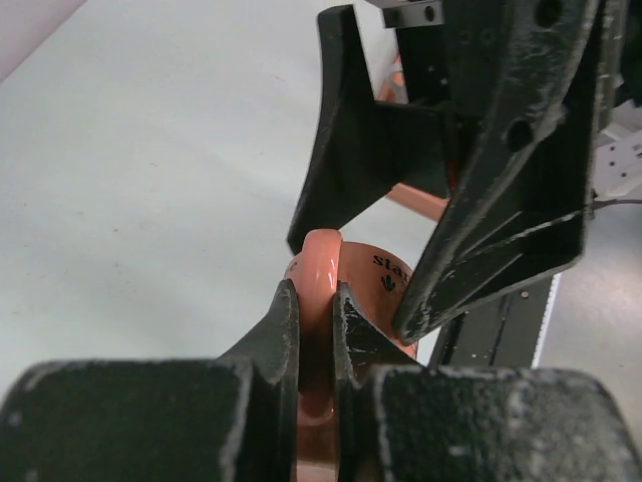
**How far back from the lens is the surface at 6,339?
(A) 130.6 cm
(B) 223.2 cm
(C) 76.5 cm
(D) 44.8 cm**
D

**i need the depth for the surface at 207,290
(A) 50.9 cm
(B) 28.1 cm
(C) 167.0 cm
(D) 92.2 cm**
A

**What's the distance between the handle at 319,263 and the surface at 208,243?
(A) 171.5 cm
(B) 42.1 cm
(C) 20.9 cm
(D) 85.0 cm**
B

